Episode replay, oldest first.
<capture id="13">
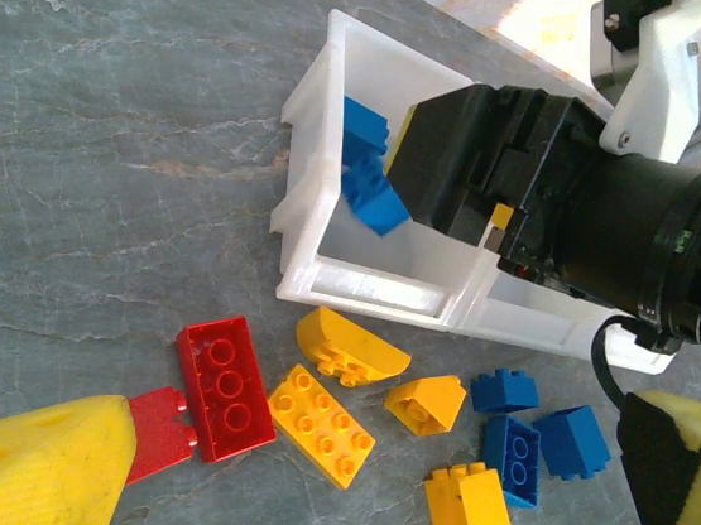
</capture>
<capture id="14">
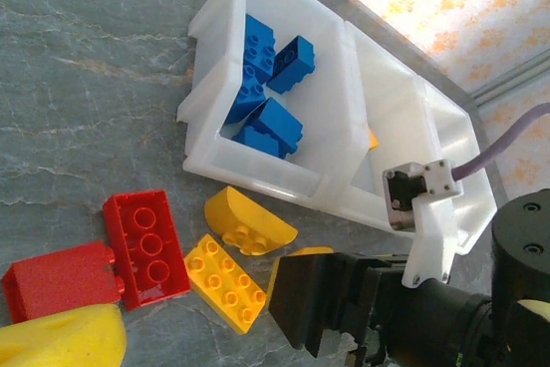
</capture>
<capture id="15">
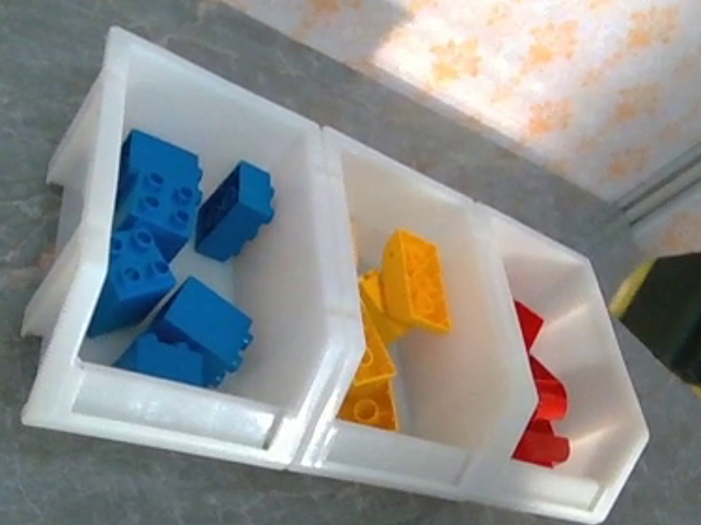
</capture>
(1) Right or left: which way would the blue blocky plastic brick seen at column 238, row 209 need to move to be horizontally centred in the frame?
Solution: right
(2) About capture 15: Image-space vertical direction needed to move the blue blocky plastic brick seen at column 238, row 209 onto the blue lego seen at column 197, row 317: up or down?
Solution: down
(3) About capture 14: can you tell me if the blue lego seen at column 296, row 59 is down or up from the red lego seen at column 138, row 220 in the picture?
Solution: up
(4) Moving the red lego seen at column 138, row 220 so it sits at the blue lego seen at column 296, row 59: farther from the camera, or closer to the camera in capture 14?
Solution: farther
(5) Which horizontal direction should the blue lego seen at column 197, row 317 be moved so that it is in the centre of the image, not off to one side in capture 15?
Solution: right
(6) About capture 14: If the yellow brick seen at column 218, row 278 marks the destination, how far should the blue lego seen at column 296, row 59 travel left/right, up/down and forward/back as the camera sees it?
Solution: left 4.7 cm, down 17.1 cm and back 9.8 cm
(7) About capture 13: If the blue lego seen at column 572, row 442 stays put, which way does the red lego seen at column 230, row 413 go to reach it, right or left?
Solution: right
